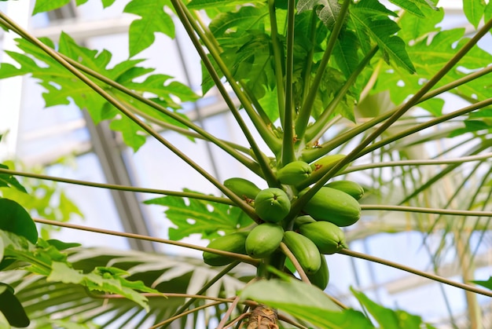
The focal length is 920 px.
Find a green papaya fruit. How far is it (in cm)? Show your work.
Position in the image: (332, 206)
Edges: (299, 195), (360, 213)
Apparent size = √((360 − 299)² + (213 − 195)²) = 64 px
True size ≈ 15.2 cm
Distance = focal length × true size ÷ apparent size = 920 × 15.2 ÷ 64 = 218.5 cm
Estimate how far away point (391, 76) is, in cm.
320.1
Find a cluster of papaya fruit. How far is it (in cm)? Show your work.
Position in the image: (302, 227)
Edges: (203, 254), (362, 194)
Apparent size = √((362 − 203)² + (254 − 194)²) = 170 px
True size ≈ 40.7 cm
Distance = focal length × true size ÷ apparent size = 920 × 40.7 ÷ 170 = 220.3 cm
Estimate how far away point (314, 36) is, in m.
2.506
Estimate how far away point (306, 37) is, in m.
2.499
